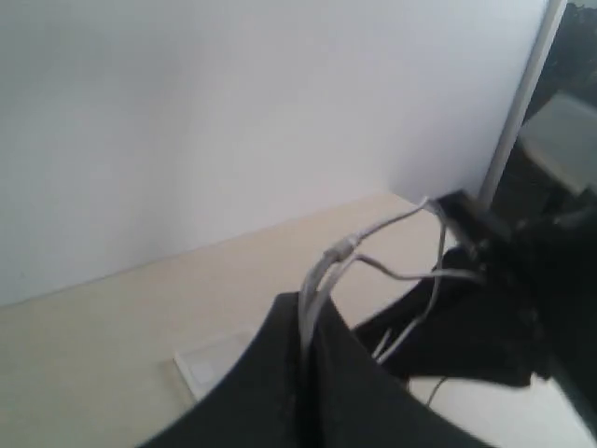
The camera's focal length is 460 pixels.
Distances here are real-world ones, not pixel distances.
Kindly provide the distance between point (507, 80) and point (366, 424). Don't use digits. one thousand three hundred seventy-six millimetres
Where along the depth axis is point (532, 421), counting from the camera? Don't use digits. five hundred seventy-two millimetres
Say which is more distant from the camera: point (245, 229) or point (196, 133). point (245, 229)
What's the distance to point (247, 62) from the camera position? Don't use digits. six hundred eighty-nine millimetres
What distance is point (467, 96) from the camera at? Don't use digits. one thousand one hundred sixty-one millimetres
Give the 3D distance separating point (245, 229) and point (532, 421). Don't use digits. five hundred twenty-seven millimetres
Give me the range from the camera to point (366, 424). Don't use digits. sixty-three millimetres
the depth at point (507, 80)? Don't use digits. one thousand two hundred sixty-three millimetres
